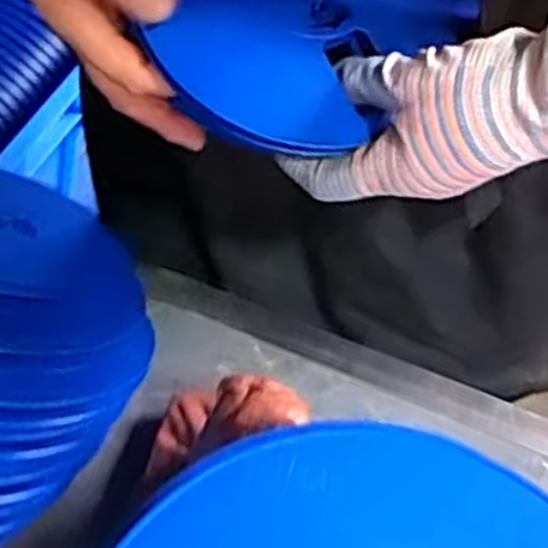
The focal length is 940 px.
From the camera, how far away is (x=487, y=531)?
0.294 m

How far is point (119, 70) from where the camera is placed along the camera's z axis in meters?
0.443

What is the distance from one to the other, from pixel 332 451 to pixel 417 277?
1.052ft

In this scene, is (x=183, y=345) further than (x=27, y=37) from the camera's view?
No

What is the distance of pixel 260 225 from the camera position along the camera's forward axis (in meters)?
0.623

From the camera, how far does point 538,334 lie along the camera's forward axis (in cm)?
61.8

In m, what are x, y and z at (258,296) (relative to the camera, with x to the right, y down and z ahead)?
(-0.010, 0.014, 0.624)

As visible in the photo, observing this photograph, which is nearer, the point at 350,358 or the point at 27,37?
the point at 350,358

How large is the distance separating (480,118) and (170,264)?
304mm

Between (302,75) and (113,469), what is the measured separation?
25.6 cm

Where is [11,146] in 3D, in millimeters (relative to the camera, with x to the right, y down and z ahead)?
(-217, -106, 767)

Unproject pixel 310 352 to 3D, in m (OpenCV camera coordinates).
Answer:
(0.023, 0.048, 0.594)

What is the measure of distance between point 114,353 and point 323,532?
0.272 meters

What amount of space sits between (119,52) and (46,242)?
204 mm

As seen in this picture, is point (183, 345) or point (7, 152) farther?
point (7, 152)

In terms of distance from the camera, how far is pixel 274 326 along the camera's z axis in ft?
1.987

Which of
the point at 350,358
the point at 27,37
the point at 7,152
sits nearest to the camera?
the point at 350,358

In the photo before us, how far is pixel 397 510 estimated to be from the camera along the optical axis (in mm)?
295

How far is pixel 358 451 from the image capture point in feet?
1.002

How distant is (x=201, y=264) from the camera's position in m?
0.628

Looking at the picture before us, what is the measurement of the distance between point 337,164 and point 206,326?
19.8 centimetres

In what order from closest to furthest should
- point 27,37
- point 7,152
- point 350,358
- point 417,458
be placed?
point 417,458 → point 350,358 → point 7,152 → point 27,37

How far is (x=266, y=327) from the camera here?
1.987 feet
